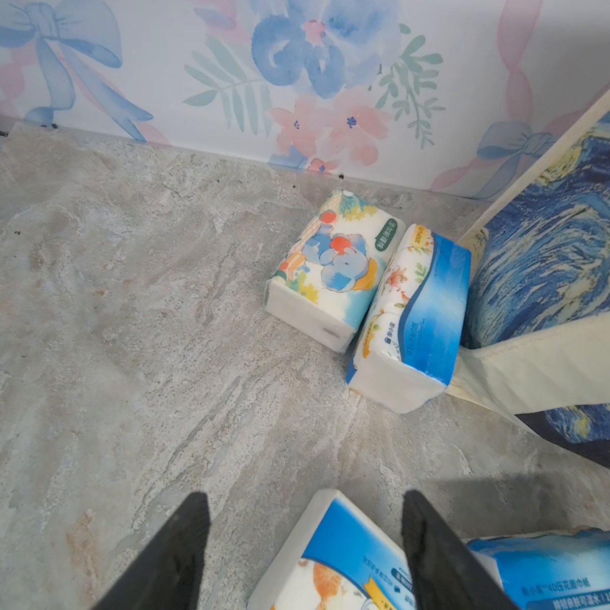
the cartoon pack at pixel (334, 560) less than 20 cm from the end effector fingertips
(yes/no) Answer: yes
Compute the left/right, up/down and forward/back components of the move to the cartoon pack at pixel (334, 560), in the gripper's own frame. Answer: right: 1.6 cm / down: 13.3 cm / forward: 5.9 cm
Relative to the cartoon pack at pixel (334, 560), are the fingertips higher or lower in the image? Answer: higher
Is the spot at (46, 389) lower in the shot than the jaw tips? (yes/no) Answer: no
